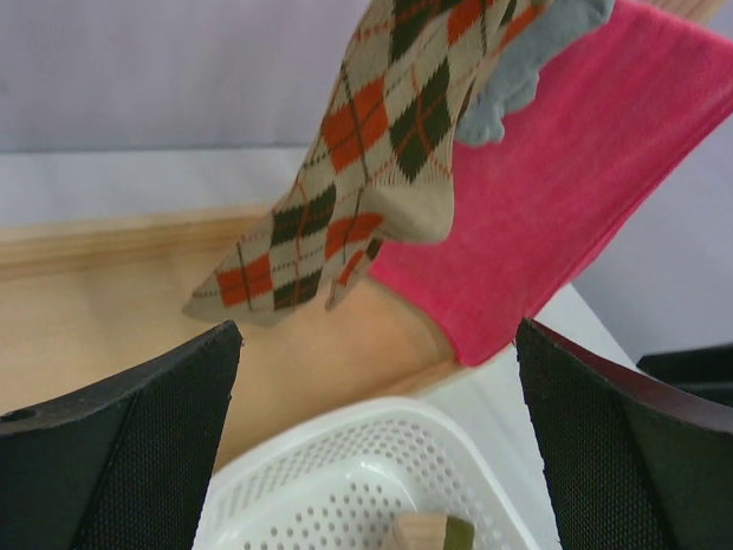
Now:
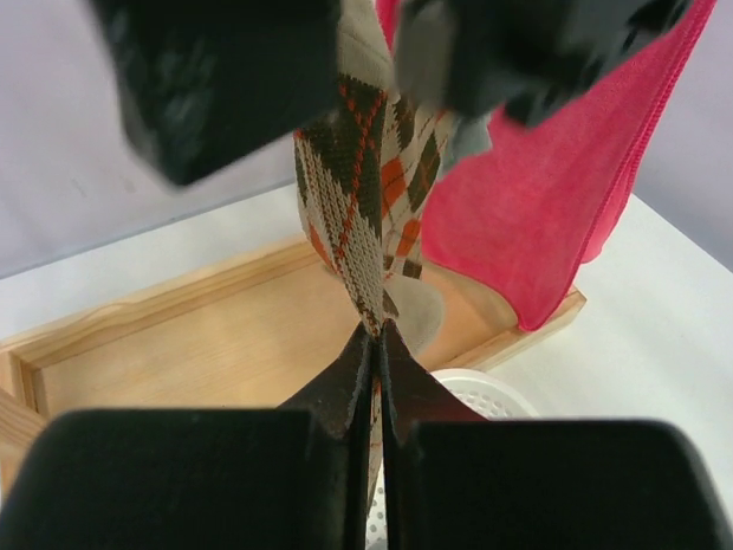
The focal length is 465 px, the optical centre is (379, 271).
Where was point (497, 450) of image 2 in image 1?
on the gripper
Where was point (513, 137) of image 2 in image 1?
[513, 165]
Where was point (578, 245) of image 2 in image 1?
[546, 288]
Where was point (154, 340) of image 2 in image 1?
[3, 299]
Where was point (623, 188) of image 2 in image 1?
[602, 244]
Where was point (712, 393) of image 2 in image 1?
hidden
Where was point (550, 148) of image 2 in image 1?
[547, 185]
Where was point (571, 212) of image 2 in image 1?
[545, 254]
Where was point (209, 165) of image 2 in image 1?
moved
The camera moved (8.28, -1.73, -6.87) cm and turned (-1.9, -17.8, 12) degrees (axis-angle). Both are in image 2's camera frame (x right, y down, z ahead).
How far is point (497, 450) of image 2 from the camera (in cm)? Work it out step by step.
Match in image 1: it moves with the camera, so can't triangulate
Estimated depth ≈ 3.3 cm
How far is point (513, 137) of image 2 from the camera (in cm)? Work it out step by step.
Match in image 1: (513, 165)
Lens distortion: small
Without the rotation = (513, 165) rotated by (1.9, 17.8, -12) degrees = (659, 85)
Shift in x = 659 - 513 = 146 px
Pixels from centre = 659 - 379 = 280 px
Depth = (focal length · move right - pixels from centre · move ahead) / shift = (465 · 8.28 - 280 · (-6.87)) / 146 = (3850.2 - (-1923.6)) / 146 = 5773.8 / 146 = 39.5 cm
